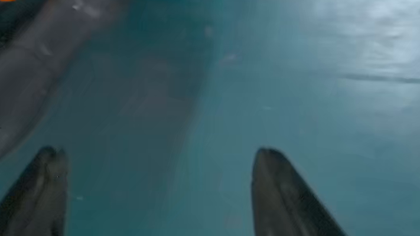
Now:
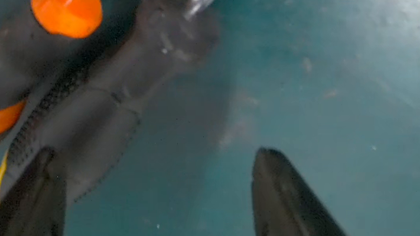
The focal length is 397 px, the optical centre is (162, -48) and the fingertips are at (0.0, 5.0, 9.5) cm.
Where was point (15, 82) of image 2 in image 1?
out of view
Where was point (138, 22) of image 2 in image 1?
out of view
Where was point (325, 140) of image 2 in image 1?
[226, 102]
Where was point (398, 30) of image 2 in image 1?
out of view
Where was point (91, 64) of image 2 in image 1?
[15, 29]
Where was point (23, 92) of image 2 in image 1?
out of view
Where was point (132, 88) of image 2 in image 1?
[49, 46]
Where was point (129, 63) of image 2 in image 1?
[48, 22]
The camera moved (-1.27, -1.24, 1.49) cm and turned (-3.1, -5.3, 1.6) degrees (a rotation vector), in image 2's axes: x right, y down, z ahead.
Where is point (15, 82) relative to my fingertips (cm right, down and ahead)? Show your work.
In image 1: out of view, so can't triangulate
Estimated depth: about 10.5 cm
Right of the camera: about -3.9 cm
Down from the camera: about 3.2 cm
Offset = (right, down, depth) - fingertips = (-3.9, 3.2, 10.5) - (0.0, 5.0, 9.5) = (-3.9, -1.8, 1.0) cm
Between the fingers? no
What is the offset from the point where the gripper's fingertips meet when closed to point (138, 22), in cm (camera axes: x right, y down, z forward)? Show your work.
In image 1: out of view, so can't triangulate
Estimated depth: about 9.6 cm
Right of the camera = (x - centre x) * depth / focal length = (138 - 162) * 9.6 / 397 = -0.6 cm
Down from the camera = (y - centre y) * depth / focal length = (22 - (-48)) * 9.6 / 397 = 1.7 cm
Offset = (right, down, depth) - fingertips = (-0.6, 1.7, 9.6) - (0.0, 5.0, 9.5) = (-0.6, -3.3, 0.1) cm
Between the fingers? no
